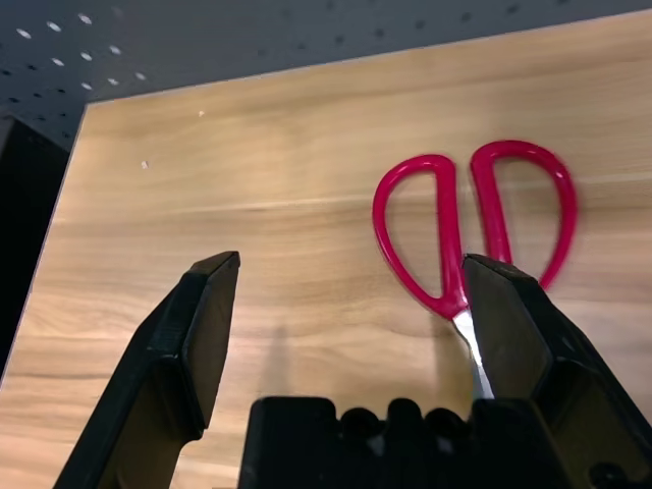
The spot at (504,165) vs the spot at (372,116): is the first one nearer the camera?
yes

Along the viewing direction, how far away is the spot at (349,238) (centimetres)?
approx. 21.1 cm

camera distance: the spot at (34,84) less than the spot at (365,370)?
no

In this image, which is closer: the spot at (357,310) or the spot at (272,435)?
the spot at (272,435)

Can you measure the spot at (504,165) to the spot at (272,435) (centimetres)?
approx. 18.3 cm

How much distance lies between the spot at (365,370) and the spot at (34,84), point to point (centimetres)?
approx. 30.5 cm

